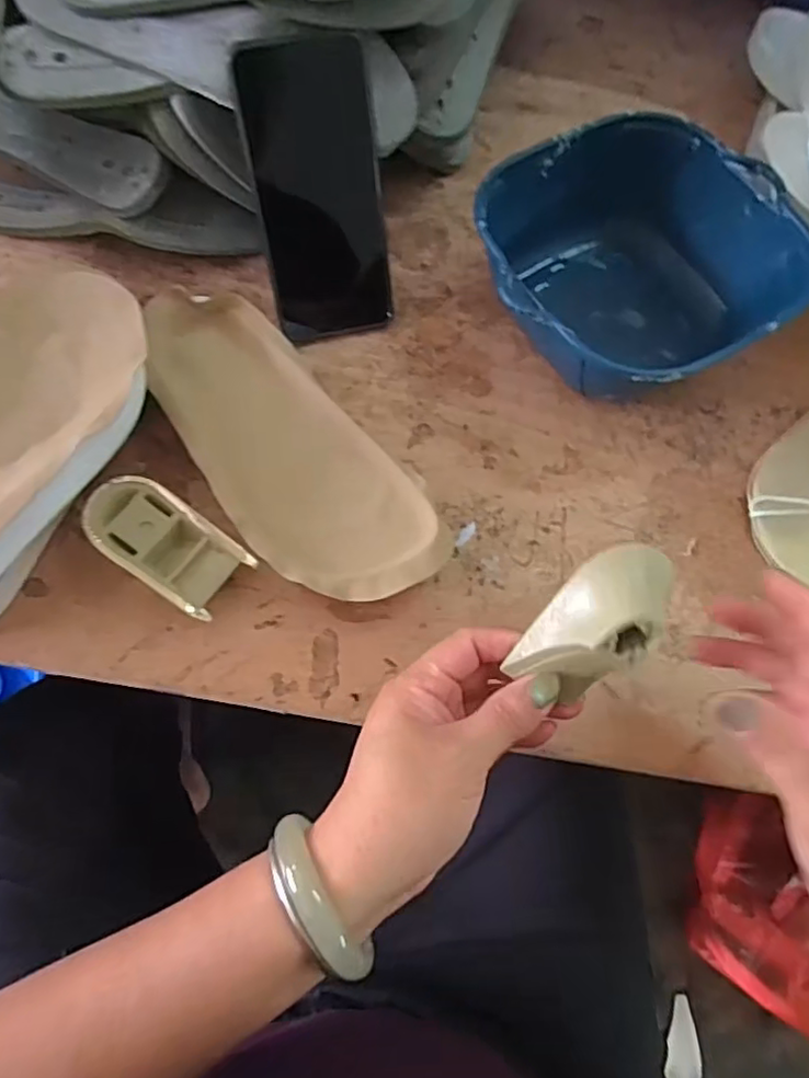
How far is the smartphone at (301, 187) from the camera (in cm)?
41.1
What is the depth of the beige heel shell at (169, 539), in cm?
38.1
